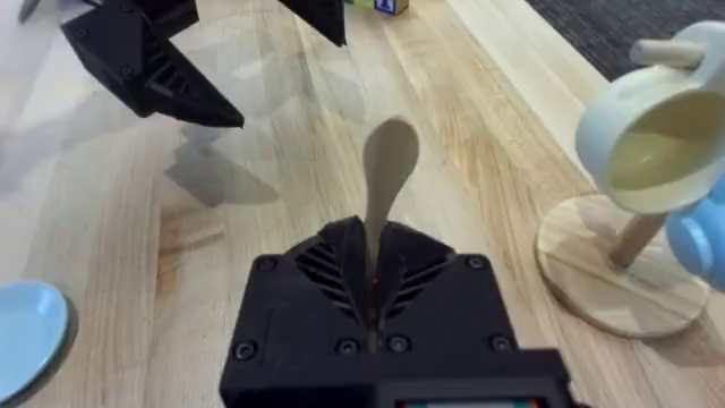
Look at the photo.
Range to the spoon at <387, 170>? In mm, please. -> About 191 mm
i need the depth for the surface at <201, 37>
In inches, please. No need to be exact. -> About 18 in
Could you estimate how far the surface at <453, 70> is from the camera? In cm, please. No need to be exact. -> About 41 cm
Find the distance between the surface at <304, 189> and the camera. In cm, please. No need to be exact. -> About 32 cm
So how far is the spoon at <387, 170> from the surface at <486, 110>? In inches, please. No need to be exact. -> About 8 in
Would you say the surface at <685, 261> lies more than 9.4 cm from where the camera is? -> Yes
